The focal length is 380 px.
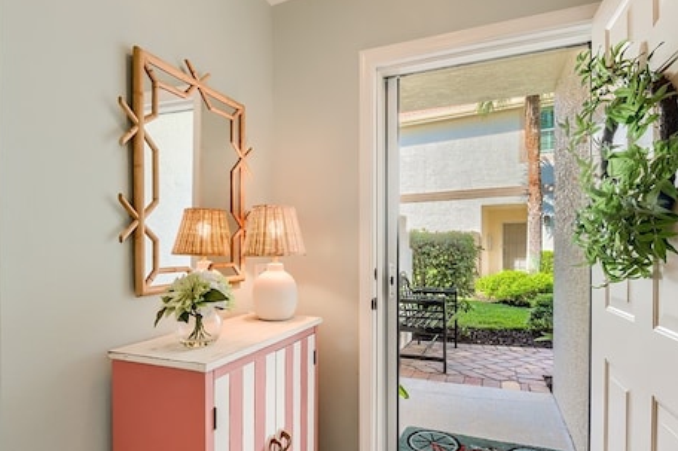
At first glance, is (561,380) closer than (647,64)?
No

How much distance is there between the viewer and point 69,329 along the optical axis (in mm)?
1065

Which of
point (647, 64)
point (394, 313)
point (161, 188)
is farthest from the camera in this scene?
point (394, 313)

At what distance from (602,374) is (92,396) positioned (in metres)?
1.74

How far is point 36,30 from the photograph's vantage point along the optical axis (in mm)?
1046

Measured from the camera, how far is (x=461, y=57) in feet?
5.94

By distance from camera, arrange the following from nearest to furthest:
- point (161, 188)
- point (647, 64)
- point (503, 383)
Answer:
point (647, 64), point (161, 188), point (503, 383)

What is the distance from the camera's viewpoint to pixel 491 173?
6.95ft

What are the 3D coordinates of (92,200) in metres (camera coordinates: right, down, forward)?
(-0.76, -0.07, 1.15)

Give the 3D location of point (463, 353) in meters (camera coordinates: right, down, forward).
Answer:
(0.77, 0.80, 2.31)

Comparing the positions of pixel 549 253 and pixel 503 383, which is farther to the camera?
pixel 503 383

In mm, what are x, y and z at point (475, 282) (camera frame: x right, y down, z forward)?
(773, 331, 2154)

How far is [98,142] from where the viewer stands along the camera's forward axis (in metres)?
1.18

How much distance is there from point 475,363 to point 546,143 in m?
1.36

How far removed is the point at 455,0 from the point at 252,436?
1.96 metres

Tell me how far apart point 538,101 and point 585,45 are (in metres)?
0.44

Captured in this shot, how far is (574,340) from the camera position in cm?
191

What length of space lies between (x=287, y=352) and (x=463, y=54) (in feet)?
4.98

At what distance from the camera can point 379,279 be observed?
189 cm

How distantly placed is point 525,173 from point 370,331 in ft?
3.89

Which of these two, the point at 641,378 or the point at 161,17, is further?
the point at 161,17

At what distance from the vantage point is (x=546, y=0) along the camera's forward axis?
5.33ft

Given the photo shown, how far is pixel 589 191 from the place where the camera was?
1.08 m
